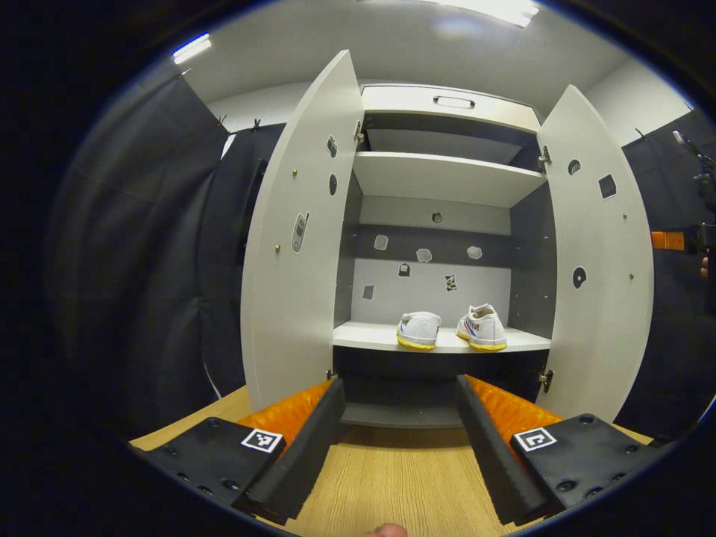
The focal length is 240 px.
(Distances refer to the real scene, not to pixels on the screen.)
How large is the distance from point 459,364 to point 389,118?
0.851m

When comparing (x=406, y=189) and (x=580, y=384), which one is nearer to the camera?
(x=580, y=384)

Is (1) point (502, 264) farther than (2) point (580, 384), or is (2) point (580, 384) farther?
(1) point (502, 264)

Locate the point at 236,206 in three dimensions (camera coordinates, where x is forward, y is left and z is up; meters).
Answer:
(0.989, 0.581, 0.322)

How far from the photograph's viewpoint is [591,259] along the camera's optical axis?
0.254 metres

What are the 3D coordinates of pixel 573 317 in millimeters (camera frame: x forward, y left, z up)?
(291, -385, -102)

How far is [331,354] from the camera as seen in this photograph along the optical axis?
0.435m

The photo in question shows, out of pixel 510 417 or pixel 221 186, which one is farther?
pixel 221 186

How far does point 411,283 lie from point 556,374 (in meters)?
0.490

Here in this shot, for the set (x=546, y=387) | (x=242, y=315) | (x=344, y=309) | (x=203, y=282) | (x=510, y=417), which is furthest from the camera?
(x=203, y=282)

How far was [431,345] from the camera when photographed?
0.369 metres

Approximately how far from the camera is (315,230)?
1.129ft

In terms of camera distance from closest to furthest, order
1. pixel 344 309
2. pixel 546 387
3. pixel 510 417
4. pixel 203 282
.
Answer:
1. pixel 510 417
2. pixel 546 387
3. pixel 344 309
4. pixel 203 282

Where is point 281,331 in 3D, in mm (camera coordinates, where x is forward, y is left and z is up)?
(255, 89, -80)

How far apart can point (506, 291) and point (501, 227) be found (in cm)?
23.7

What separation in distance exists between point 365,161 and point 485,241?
0.447m

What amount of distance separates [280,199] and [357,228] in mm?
483

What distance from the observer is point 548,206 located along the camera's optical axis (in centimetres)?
40.0

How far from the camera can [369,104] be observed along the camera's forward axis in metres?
0.507

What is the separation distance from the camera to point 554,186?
359 mm

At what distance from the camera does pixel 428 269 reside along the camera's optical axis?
0.686m

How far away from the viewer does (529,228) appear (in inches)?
19.90

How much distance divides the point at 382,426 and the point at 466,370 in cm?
37.6
